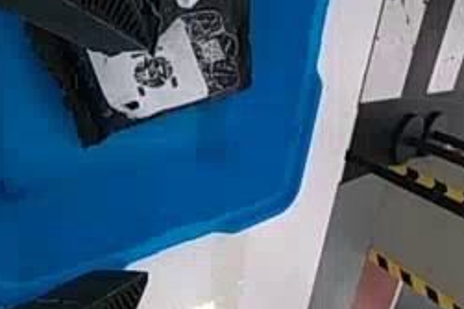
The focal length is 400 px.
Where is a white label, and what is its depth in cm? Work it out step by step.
Position in the image: (152, 84)
Edge pixels: (102, 89), (195, 58)
Apparent size = sqrt((195 - 102)^2 + (89 - 58)^2) = 98 px
True size ≈ 6.3 cm
Distance = focal length * true size / apparent size = 400 * 6.3 / 98 = 25.7 cm
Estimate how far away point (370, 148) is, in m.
2.240
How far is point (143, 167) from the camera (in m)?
0.320
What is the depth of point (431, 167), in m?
2.591
